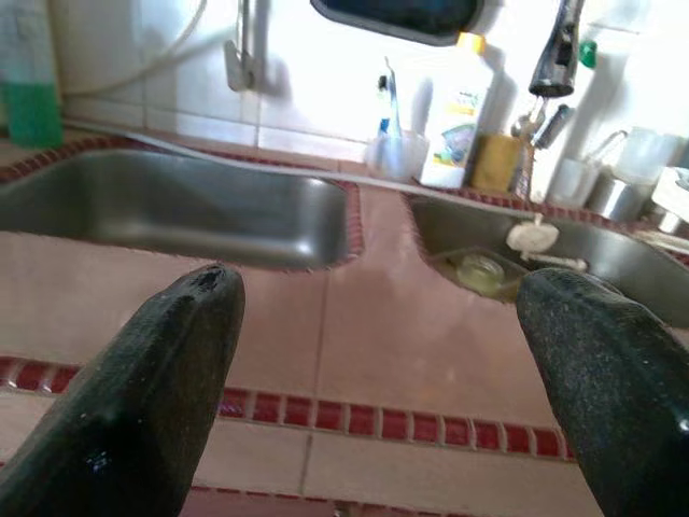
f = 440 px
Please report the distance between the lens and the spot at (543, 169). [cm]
70.1cm.
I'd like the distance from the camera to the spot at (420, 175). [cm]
The camera is 69.1cm from the spot at (420, 175).
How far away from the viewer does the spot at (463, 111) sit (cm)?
Maybe 64.3cm.
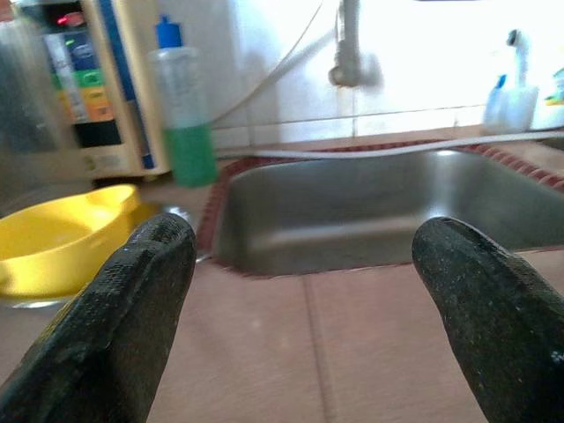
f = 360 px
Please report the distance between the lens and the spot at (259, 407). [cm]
18.0cm.
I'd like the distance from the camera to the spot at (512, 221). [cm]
The camera is 47.5cm from the spot at (512, 221).
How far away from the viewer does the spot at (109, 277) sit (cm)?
Maybe 6.7cm.
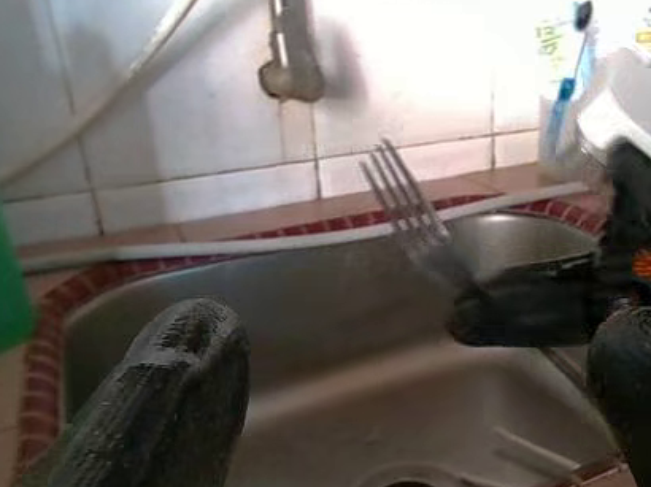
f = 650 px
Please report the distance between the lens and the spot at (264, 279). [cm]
50.3cm.
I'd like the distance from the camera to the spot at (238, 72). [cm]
The camera is 54.1cm from the spot at (238, 72).
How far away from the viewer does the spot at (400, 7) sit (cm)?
Maybe 57.7cm.
